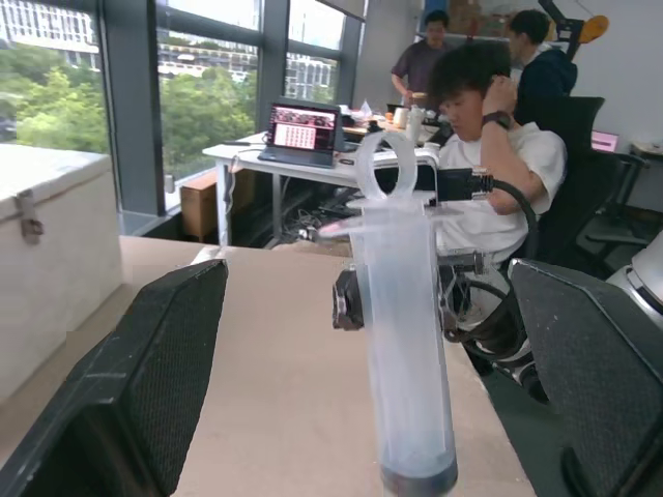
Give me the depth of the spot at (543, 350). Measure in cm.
9 centimeters

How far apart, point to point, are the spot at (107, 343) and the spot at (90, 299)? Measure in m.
0.47 meters

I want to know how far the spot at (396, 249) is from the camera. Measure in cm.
16 centimeters

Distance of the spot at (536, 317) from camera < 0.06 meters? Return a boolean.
False

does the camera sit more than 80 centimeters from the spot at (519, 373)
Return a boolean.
False

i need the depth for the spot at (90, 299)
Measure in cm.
46 centimeters

